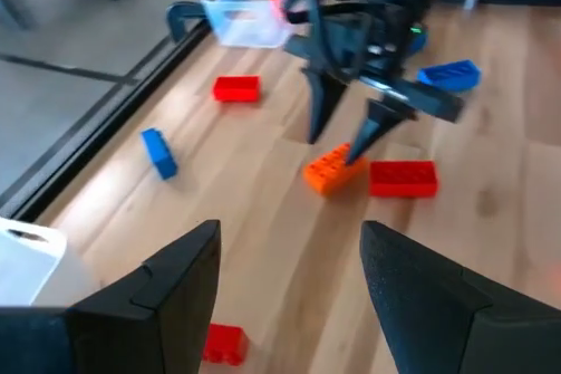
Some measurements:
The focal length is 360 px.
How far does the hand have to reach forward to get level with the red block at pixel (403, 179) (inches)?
~9.6 inches
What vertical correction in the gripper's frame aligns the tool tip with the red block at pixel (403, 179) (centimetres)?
7.1 centimetres down
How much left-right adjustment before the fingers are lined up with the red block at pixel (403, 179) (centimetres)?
13.0 centimetres right
